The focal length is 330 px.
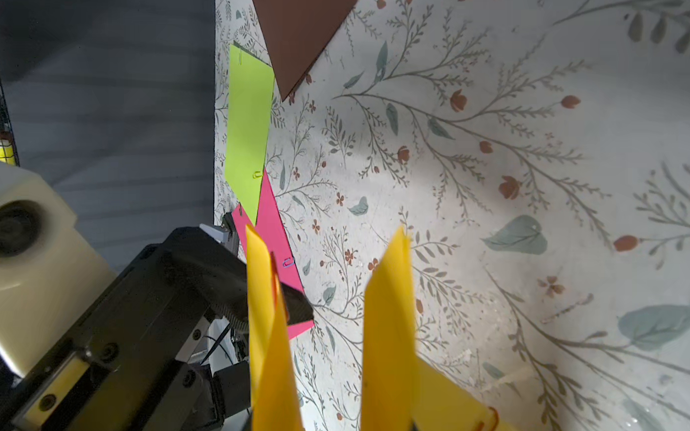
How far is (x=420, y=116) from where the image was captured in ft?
0.72

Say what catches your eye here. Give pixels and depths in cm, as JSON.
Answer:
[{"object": "lime green sheet", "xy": [248, 129], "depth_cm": 46.4}]

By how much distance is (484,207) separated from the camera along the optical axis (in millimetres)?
194

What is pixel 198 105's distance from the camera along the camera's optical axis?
2.023ft

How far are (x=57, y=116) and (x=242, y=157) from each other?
312 millimetres

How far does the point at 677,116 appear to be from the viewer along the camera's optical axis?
0.416 feet

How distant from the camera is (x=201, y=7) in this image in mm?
551

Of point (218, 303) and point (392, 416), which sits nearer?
point (392, 416)

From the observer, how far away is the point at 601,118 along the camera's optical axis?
144 millimetres

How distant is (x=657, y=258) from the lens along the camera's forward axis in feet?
0.46

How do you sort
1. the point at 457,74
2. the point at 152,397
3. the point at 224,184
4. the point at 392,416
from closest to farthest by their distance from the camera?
1. the point at 392,416
2. the point at 152,397
3. the point at 457,74
4. the point at 224,184

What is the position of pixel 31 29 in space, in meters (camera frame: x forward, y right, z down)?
(0.444, -0.454, -0.251)

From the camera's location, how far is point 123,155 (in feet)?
1.92

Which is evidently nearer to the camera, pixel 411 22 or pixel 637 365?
pixel 637 365

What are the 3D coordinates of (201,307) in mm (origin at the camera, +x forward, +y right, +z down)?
(180, -78, 46)

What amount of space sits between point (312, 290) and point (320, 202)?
98mm

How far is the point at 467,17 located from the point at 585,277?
139 millimetres

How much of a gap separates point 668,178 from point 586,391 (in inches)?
3.83
